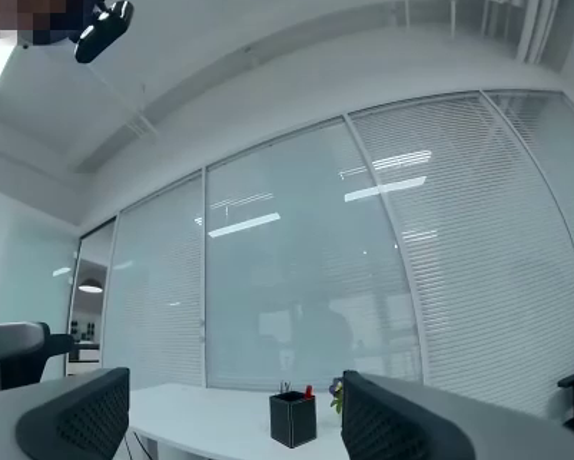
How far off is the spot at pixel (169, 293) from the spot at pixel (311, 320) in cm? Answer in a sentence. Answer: The actual distance between the spot at pixel (311, 320) and the spot at pixel (169, 293) is close to 93.0 cm.
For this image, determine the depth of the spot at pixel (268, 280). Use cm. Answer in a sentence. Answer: The distance between the camera and the spot at pixel (268, 280) comes out to 112.2 cm.
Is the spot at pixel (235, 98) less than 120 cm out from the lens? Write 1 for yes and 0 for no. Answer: 0
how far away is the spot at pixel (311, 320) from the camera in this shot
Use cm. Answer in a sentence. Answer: Judging by eye, the spot at pixel (311, 320) is 98.7 cm from the camera.
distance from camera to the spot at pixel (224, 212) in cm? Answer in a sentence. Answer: Judging by eye, the spot at pixel (224, 212) is 138.5 cm from the camera.
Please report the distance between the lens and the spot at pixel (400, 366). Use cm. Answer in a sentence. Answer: Measured from the camera, the spot at pixel (400, 366) is 81.3 cm away.
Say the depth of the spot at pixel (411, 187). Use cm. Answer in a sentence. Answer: The picture puts the spot at pixel (411, 187) at a depth of 113.6 cm.
